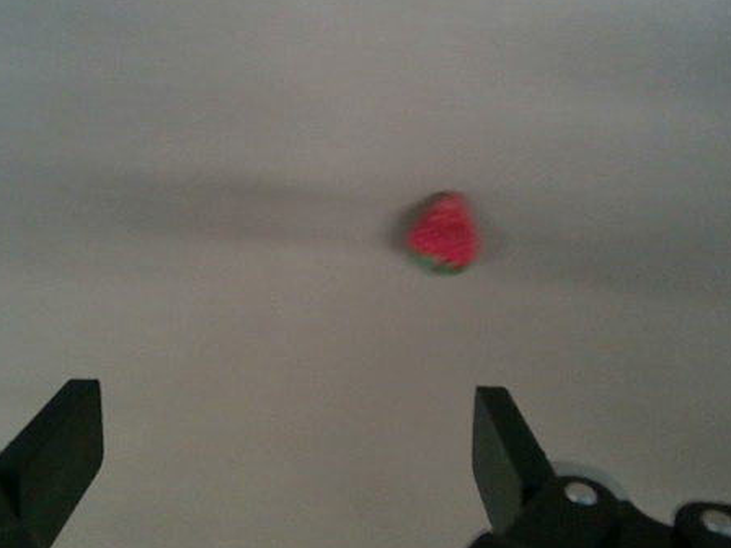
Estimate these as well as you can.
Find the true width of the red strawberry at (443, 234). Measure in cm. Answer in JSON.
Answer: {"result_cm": 3.2}
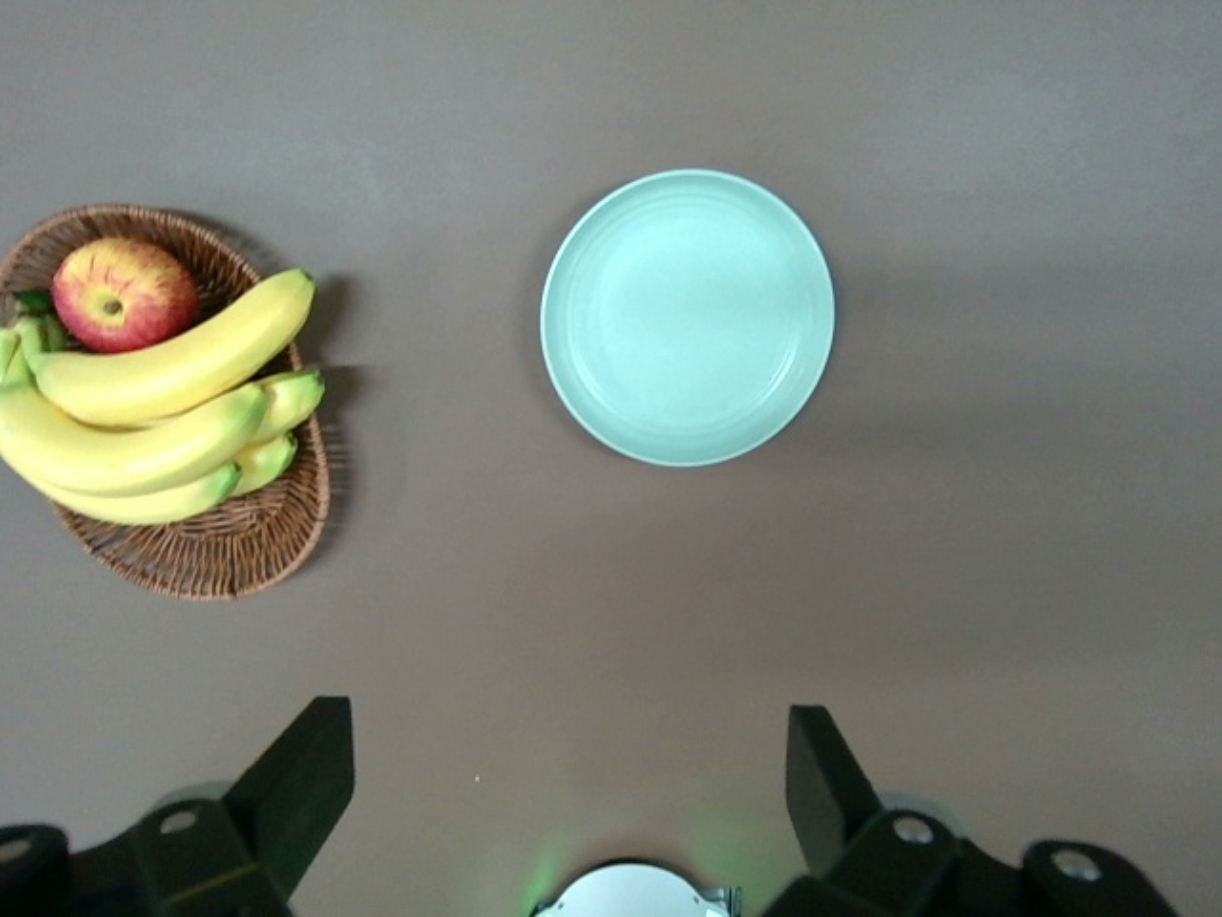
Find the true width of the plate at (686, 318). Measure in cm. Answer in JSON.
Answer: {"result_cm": 19.9}
